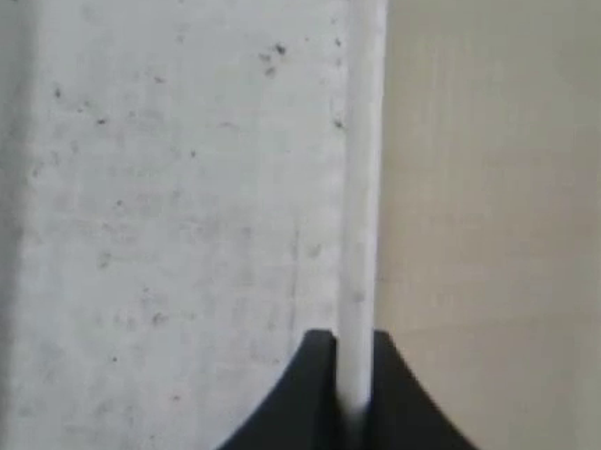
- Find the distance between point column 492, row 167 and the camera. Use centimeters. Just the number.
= 18.1
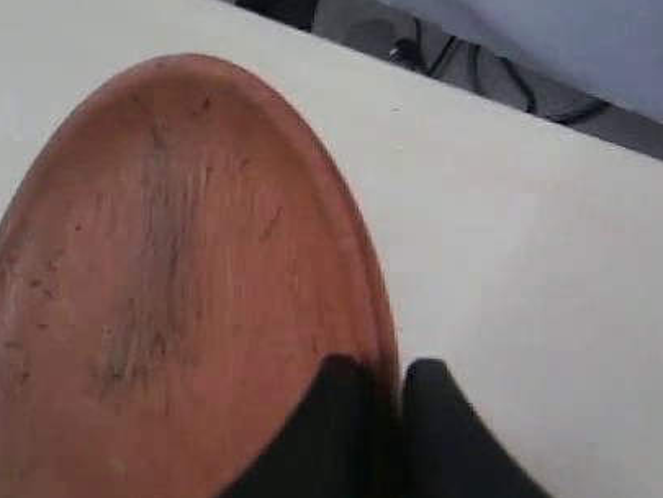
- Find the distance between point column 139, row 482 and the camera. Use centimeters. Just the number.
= 17.5
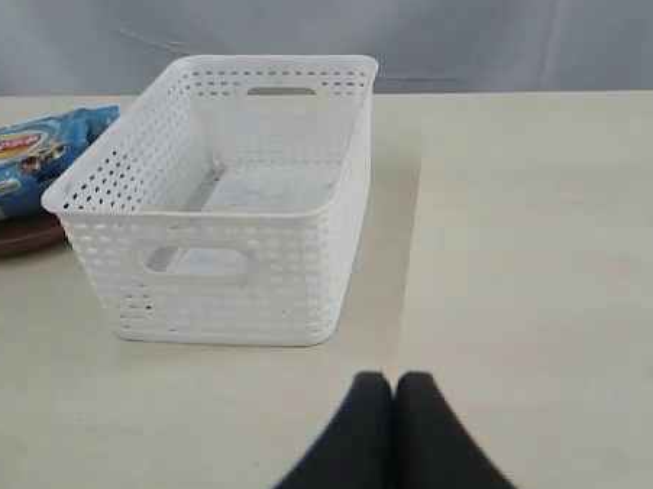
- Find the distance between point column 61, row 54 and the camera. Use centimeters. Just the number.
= 102.8
